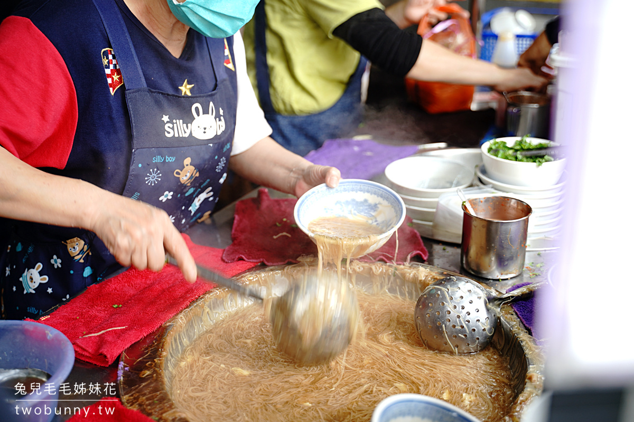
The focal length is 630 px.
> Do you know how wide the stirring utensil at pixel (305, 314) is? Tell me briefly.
About 4.0 inches, judging by the image.
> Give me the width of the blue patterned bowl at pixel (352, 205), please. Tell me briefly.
Around 6.1 inches across.
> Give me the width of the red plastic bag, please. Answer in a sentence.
It's about 6.8 inches across.
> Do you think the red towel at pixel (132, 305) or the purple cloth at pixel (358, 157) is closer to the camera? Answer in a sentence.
The red towel is nearer.
